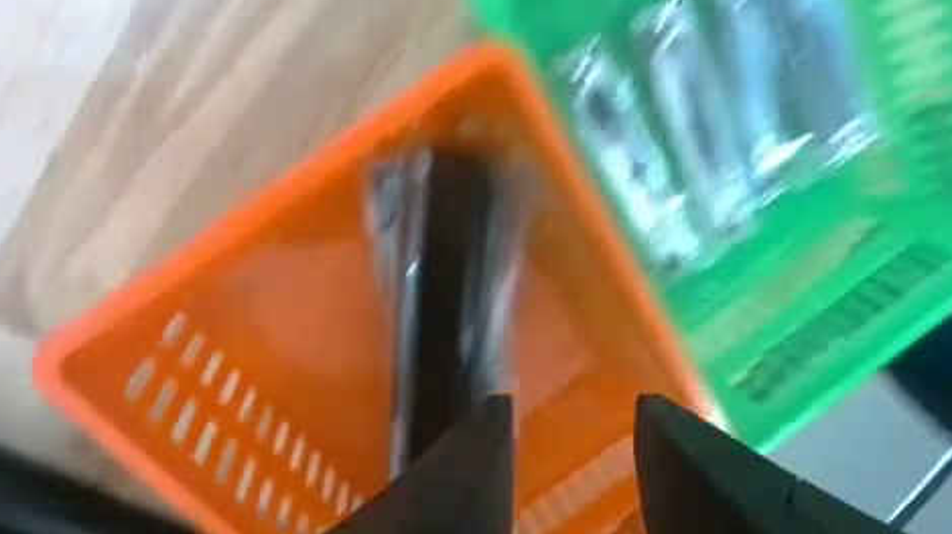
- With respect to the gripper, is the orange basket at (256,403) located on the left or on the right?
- left
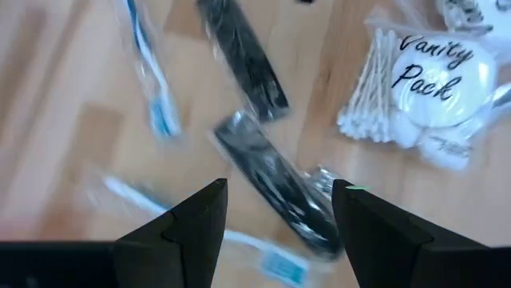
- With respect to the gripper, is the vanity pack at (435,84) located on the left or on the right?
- right
